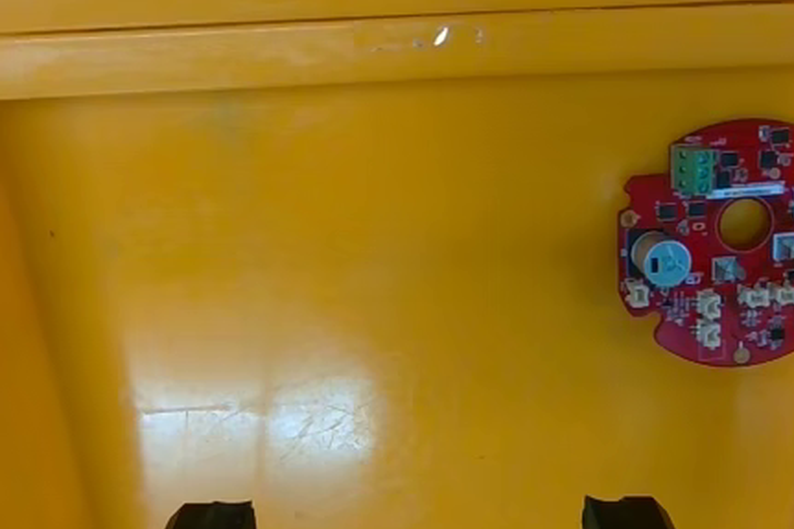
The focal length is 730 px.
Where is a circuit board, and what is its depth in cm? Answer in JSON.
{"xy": [677, 246], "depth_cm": 23.9}
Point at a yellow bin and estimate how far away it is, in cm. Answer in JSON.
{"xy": [332, 54], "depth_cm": 17.3}
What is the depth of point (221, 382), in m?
0.28
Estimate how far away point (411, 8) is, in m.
0.17
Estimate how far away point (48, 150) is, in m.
0.24
